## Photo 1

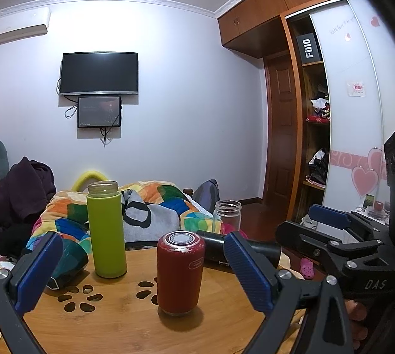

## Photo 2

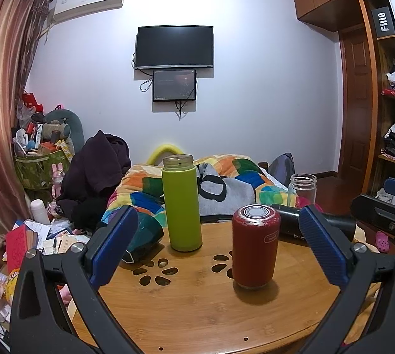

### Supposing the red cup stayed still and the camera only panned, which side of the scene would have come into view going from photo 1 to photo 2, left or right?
Left.

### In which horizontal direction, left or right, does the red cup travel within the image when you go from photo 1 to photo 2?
Right.

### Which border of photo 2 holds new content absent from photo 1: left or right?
Left.

